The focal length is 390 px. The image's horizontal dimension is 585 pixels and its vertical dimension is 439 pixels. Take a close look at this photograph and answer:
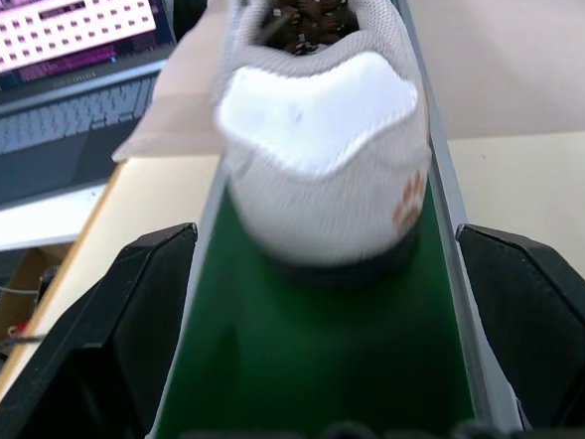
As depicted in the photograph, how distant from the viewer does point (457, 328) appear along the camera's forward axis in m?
0.105

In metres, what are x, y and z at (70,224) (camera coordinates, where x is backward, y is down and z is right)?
(-0.388, 0.005, -0.221)

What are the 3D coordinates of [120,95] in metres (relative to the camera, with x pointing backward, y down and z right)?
(-0.515, -0.164, -0.227)

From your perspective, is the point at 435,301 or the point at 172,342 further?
the point at 435,301

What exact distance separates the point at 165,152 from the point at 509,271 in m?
0.261

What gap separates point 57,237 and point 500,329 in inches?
16.06

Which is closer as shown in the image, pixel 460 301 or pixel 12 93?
pixel 460 301

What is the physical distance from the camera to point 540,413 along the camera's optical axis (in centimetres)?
7.0

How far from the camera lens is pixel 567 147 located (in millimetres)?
224

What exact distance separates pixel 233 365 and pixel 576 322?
2.83 inches

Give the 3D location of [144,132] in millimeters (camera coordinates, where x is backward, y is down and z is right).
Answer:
(-314, -70, -119)

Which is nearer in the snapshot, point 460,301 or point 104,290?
point 104,290

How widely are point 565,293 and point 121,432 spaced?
8.1 cm

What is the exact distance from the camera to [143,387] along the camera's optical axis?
2.69 inches

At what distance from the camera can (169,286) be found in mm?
83

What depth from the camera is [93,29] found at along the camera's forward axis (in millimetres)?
541

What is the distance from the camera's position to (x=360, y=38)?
0.094 meters

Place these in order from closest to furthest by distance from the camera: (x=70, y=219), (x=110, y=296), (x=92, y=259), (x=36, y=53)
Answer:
(x=110, y=296)
(x=92, y=259)
(x=70, y=219)
(x=36, y=53)

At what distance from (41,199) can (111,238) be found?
0.812 feet

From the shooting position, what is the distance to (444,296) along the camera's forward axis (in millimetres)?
106

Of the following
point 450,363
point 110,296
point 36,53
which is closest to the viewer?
point 110,296

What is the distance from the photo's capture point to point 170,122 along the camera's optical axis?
317mm

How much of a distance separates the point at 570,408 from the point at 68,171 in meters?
0.477
